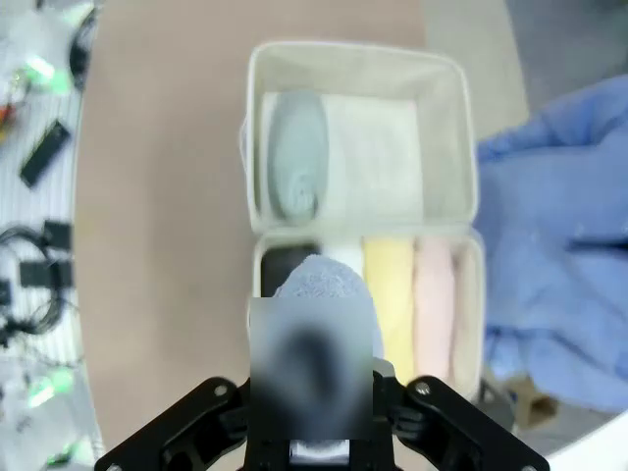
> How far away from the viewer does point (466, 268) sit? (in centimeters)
44.0
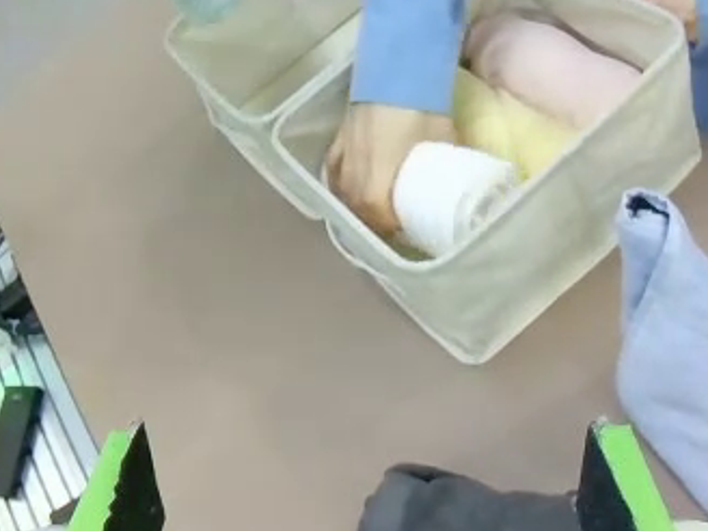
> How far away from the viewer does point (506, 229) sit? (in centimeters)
51.4
